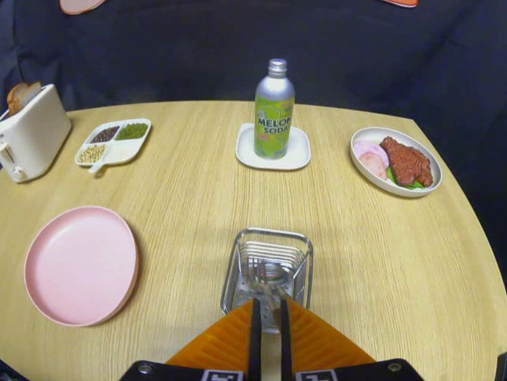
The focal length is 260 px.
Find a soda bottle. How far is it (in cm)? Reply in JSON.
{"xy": [274, 109], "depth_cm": 35.5}
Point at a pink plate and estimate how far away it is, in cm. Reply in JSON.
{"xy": [82, 266], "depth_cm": 27.7}
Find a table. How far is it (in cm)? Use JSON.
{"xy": [391, 275], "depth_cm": 30.7}
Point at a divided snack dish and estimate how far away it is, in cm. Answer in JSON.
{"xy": [114, 141], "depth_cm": 45.5}
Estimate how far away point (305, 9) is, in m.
0.44
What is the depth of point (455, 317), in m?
0.26
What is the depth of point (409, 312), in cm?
26.8
